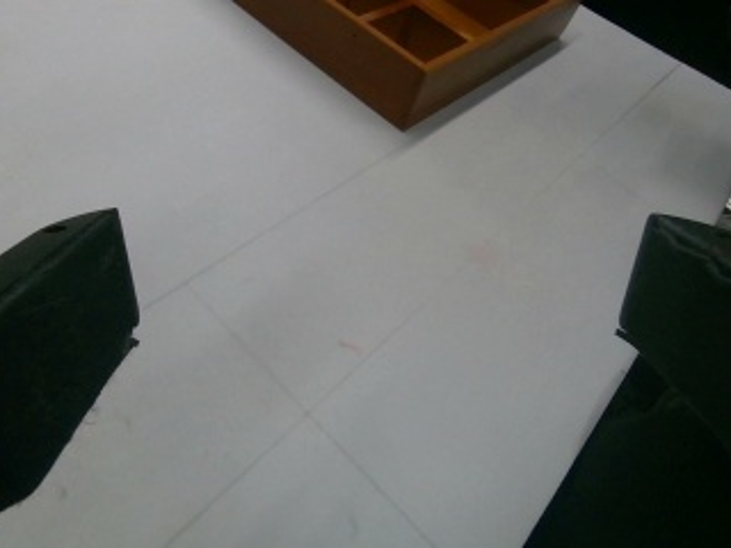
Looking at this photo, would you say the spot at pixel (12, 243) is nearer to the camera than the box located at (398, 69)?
yes
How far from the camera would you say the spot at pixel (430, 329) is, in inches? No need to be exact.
11 in
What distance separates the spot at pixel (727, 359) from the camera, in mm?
70 mm
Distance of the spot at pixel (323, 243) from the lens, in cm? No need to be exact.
29 cm
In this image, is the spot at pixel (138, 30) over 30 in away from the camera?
no
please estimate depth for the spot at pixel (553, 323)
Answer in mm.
298 mm
